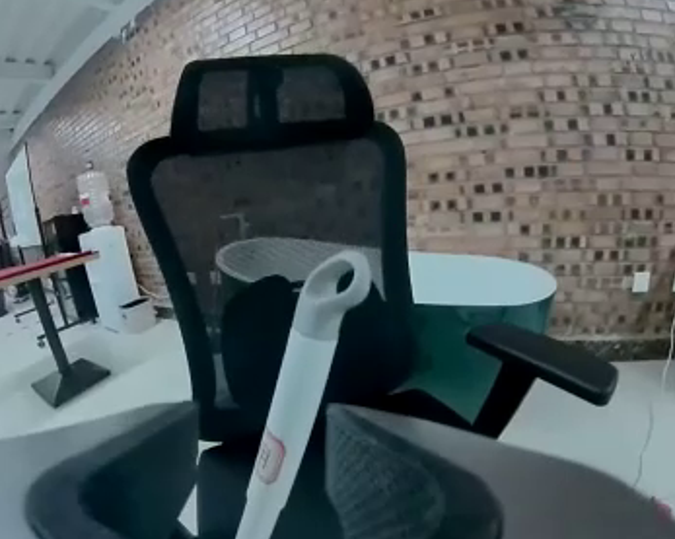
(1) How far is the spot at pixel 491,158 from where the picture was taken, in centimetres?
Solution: About 115.7 centimetres.
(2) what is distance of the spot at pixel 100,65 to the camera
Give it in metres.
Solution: About 1.562 metres.
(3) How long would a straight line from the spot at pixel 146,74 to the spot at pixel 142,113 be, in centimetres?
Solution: About 27.9 centimetres.
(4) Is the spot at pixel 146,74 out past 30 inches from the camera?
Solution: Yes.
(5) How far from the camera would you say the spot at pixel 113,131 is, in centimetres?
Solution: About 171.4 centimetres.
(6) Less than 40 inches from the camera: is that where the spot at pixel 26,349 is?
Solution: No.
